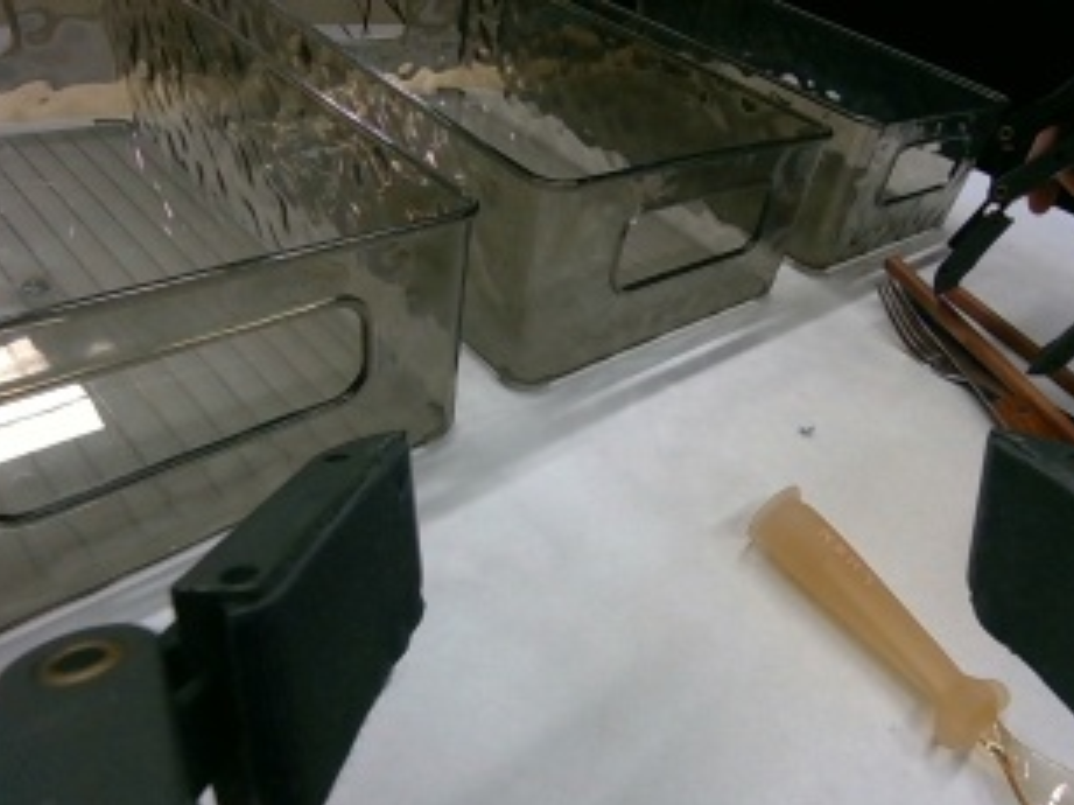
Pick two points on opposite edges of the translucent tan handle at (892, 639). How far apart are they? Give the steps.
Real size ≈ 7.9 cm
Edge pixels: (759, 511), (985, 729)
Apparent size = √((985 - 759)² + (729 - 511)²) = 314 px
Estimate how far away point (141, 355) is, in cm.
14.7
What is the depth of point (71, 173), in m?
0.308
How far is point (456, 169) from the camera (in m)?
0.235
